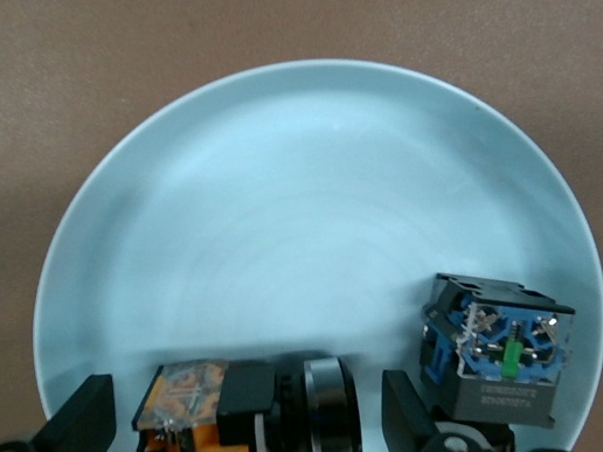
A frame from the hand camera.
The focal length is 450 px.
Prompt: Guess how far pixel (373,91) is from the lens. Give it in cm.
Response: 14.1

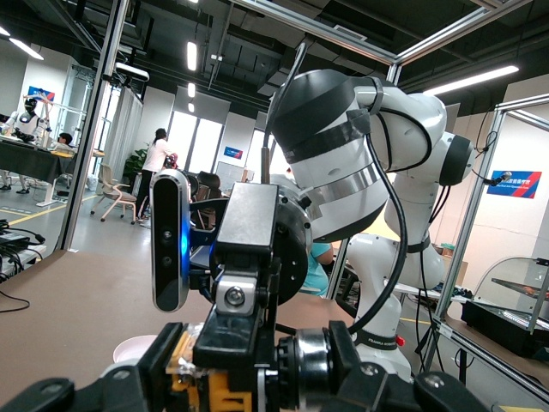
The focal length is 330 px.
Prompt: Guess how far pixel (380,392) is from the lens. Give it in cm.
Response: 10.0

